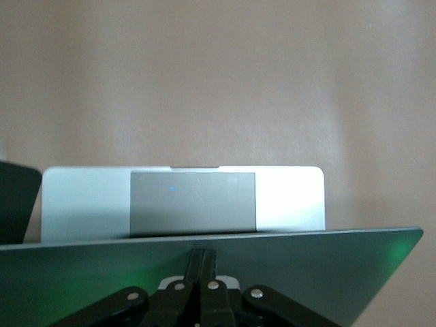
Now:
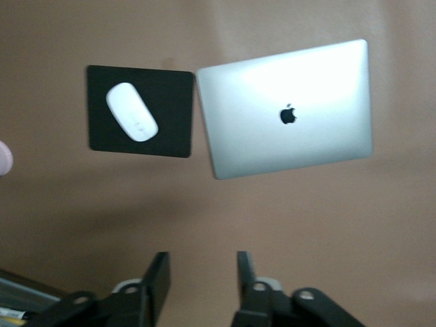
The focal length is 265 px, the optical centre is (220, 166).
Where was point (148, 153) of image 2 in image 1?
out of view
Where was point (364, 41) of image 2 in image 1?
[320, 172]
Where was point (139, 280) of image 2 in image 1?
on the gripper
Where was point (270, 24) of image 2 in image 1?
[187, 121]
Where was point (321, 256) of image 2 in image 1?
out of view
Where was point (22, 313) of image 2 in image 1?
out of view
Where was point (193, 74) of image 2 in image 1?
[40, 173]
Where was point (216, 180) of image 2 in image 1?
out of view
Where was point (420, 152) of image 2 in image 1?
out of view
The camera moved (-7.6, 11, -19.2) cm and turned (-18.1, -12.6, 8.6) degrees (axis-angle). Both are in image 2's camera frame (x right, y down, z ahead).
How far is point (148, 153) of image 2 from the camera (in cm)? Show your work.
In image 1: out of view, so can't triangulate
Depth ≈ 52.2 cm
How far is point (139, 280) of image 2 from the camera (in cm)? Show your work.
In image 1: it moves with the camera, so can't triangulate
Depth ≈ 12.5 cm
